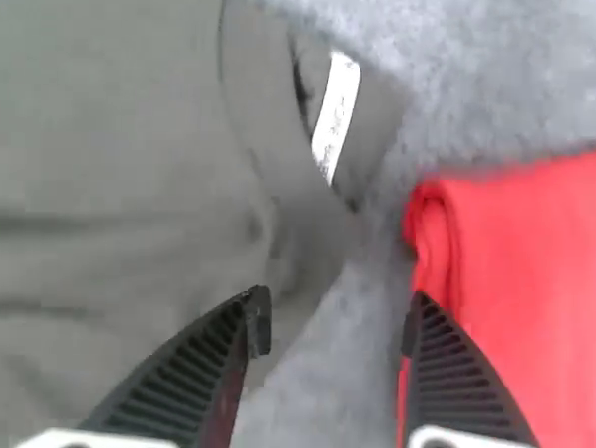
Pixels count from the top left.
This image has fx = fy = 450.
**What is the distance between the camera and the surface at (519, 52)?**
16.0 cm

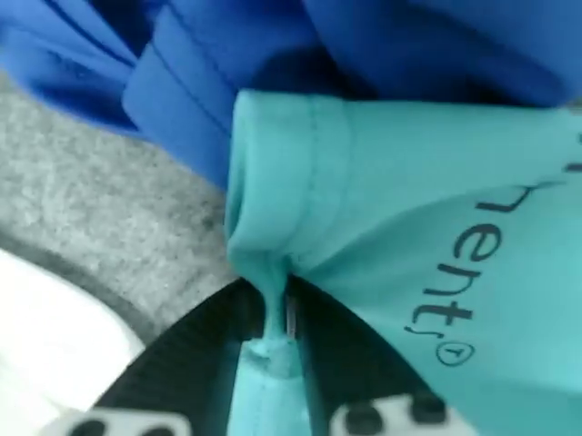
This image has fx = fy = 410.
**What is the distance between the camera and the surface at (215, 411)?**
8.5 cm

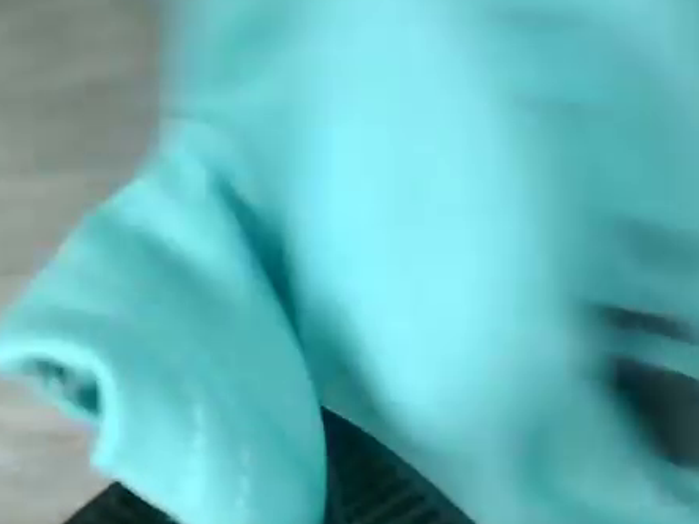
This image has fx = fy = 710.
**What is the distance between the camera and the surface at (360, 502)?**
10.4 cm

